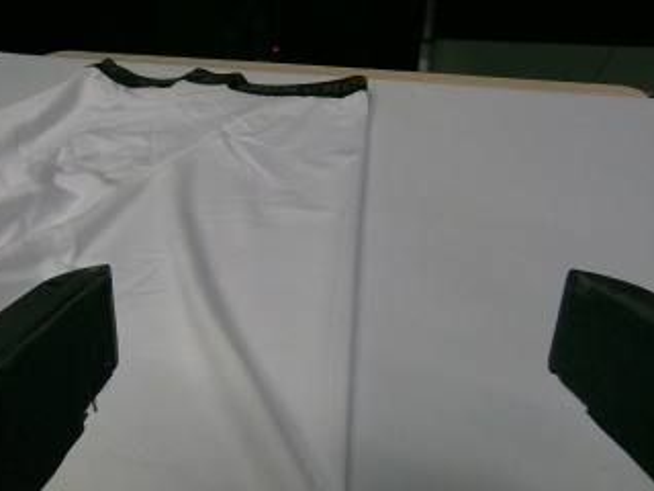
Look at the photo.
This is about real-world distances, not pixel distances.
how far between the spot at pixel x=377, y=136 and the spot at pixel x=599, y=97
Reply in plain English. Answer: I get 20.1 cm.
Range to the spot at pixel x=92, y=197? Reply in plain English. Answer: About 27.9 cm from the camera.
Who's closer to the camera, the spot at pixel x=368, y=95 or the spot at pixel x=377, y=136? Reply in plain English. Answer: I'd say the spot at pixel x=377, y=136.
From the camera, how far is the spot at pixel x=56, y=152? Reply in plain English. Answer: The spot at pixel x=56, y=152 sits about 33.9 cm away.
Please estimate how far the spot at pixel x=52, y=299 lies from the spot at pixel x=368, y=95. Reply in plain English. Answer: Approximately 38.6 cm.
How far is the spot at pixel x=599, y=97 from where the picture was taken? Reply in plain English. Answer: Roughly 39.5 cm from the viewpoint.
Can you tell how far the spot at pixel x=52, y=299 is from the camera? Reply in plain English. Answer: About 6.9 cm.
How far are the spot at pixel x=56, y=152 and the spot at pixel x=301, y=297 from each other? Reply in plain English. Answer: About 26.3 cm apart.
